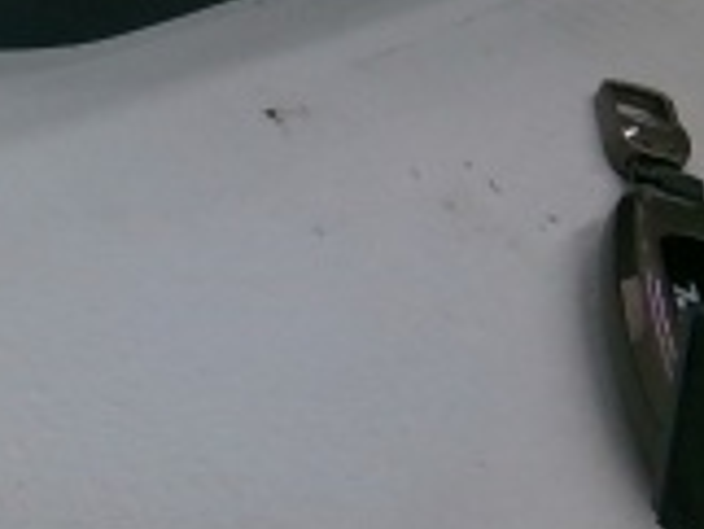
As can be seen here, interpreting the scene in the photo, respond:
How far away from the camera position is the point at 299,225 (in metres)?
0.22

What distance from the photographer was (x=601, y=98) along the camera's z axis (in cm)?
29.3

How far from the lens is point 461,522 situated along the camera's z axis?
17.4 cm

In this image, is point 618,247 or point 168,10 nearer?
point 618,247

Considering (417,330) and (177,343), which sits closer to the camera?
(177,343)

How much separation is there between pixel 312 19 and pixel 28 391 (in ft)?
0.54

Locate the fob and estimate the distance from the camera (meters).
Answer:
(671, 268), 0.224 meters

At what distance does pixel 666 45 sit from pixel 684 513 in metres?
0.27

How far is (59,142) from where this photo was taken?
219 millimetres

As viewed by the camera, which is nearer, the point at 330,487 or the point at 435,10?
the point at 330,487

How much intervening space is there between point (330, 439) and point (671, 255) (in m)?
0.09

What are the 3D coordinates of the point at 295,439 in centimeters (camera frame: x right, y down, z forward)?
(-1.1, 3.3, 17.6)

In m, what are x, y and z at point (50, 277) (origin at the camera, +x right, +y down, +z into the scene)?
(-0.062, 0.003, 0.187)

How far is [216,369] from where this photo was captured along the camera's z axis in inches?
7.18

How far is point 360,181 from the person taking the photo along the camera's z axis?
0.24 metres

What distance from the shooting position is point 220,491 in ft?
0.54

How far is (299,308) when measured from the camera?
0.660 feet

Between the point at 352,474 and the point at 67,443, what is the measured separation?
5.2 cm
